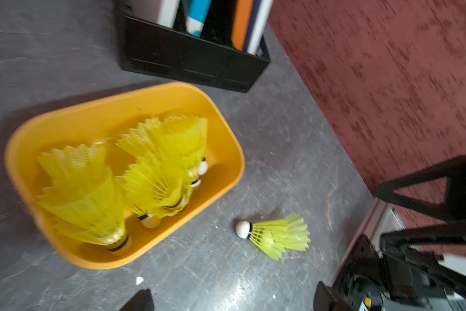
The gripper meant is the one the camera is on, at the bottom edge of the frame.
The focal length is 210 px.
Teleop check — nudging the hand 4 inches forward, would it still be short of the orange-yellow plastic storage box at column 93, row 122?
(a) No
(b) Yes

(b) Yes

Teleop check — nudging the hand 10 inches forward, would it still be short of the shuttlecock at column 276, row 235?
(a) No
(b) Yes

(a) No

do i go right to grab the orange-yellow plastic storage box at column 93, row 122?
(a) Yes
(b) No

(b) No

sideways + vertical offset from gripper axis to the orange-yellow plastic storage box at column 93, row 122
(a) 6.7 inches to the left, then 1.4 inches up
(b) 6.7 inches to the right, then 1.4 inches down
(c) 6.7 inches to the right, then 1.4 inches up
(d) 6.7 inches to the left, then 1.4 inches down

(a) 6.7 inches to the left, then 1.4 inches up

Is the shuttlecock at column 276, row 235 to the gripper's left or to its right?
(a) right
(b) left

(a) right

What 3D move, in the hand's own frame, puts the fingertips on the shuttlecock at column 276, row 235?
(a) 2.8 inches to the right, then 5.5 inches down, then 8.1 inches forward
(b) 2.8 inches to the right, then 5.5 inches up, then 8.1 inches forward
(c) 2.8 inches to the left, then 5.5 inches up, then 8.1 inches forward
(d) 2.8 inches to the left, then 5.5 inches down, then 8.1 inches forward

(a) 2.8 inches to the right, then 5.5 inches down, then 8.1 inches forward

